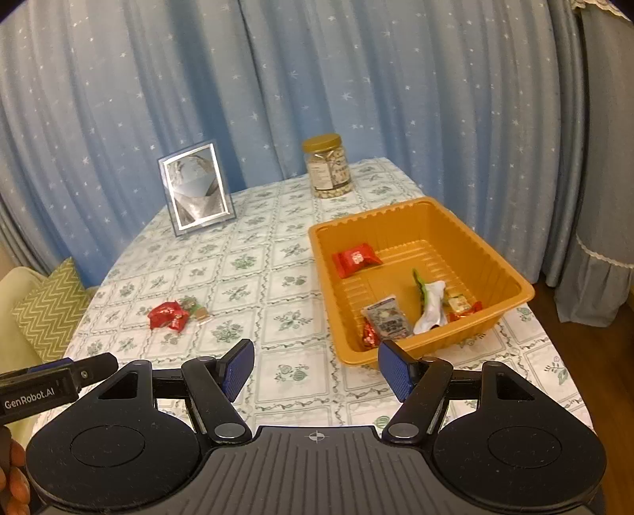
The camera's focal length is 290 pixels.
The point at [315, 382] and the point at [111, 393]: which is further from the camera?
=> The point at [315, 382]
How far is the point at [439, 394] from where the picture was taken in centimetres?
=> Approx. 7.1 cm
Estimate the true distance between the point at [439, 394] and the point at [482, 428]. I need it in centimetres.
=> Approx. 1.9 cm
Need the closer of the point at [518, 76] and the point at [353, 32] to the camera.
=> The point at [353, 32]
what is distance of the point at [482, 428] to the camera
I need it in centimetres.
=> Approx. 5.2 cm
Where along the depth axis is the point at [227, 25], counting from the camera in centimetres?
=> Approx. 60.1 cm
